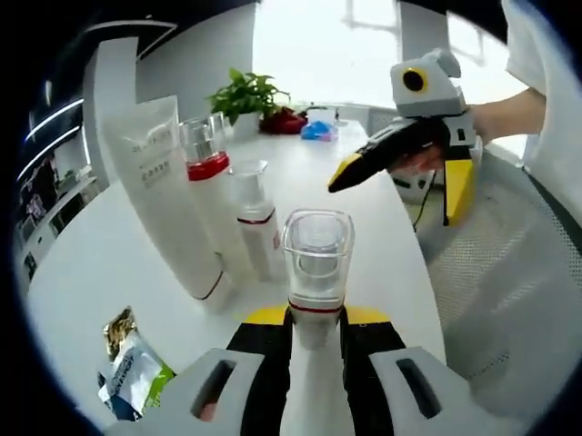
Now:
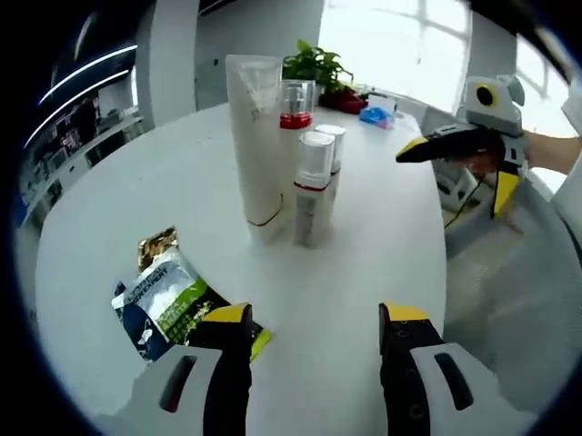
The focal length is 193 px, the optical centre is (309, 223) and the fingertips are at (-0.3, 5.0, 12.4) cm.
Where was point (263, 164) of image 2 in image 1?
[179, 229]
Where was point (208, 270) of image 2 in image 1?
[170, 351]
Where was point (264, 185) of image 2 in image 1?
[190, 252]
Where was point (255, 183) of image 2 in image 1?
[180, 254]
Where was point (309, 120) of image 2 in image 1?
[227, 160]
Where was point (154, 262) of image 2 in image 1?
[121, 350]
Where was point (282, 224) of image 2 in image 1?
[231, 285]
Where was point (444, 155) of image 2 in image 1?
[385, 165]
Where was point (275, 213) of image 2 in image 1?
[218, 277]
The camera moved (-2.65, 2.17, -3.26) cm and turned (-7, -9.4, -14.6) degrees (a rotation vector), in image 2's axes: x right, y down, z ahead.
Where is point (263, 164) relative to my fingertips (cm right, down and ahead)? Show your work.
In image 1: (179, 229)
Lens distortion: too large to triangulate
Estimated depth ~ 15.1 cm
Right of the camera ~ -3.8 cm
Down from the camera ~ -4.9 cm
Offset = (right, down, depth) - fingertips = (-3.8, -4.9, 15.1) - (-0.3, 5.0, 12.4) = (-3.5, -9.9, 2.7) cm
Would closing now pinch that exact spot? no
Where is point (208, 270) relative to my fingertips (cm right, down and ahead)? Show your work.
In image 1: (170, 351)
Lens distortion: too large to triangulate
Estimated depth ~ 18.1 cm
Right of the camera ~ -10.8 cm
Down from the camera ~ 4.9 cm
Offset = (right, down, depth) - fingertips = (-10.8, 4.9, 18.1) - (-0.3, 5.0, 12.4) = (-10.5, -0.1, 5.7) cm
Would closing now pinch that exact spot? no
